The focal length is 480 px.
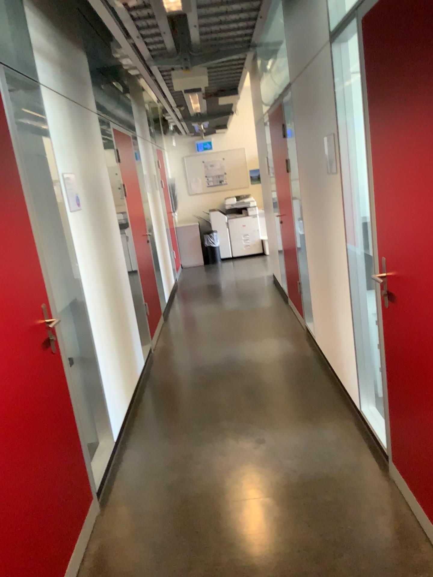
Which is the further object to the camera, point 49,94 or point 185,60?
point 185,60

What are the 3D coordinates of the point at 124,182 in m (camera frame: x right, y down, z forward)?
(-0.84, -0.92, 4.40)

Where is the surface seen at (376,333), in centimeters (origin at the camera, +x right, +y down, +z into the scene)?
(72, 23, 215)

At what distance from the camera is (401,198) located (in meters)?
1.76

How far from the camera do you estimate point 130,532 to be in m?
2.25

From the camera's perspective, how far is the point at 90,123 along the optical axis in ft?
10.9

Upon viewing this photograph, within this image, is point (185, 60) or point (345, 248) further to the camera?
point (185, 60)

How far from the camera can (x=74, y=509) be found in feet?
7.00

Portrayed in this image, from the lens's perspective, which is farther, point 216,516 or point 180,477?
point 180,477

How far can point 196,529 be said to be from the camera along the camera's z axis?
2213 millimetres

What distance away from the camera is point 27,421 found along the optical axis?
1781 millimetres

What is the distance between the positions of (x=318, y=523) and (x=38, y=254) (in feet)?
5.72

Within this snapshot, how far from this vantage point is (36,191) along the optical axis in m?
2.40

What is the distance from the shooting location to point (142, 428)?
3186 millimetres

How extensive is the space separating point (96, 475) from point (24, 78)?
2.05 metres

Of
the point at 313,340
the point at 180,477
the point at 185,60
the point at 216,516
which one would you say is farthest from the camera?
the point at 313,340

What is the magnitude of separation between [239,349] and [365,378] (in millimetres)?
1833

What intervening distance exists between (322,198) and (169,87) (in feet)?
5.62

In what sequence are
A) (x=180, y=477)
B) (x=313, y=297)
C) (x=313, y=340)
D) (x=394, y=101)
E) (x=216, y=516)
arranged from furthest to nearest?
(x=313, y=340) > (x=313, y=297) > (x=180, y=477) > (x=216, y=516) > (x=394, y=101)

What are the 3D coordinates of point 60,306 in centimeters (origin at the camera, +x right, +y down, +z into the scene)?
(-81, 13, 250)

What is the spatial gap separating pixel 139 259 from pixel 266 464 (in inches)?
99.8

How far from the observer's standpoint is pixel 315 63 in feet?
8.79

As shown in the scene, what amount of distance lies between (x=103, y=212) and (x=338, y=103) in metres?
1.77
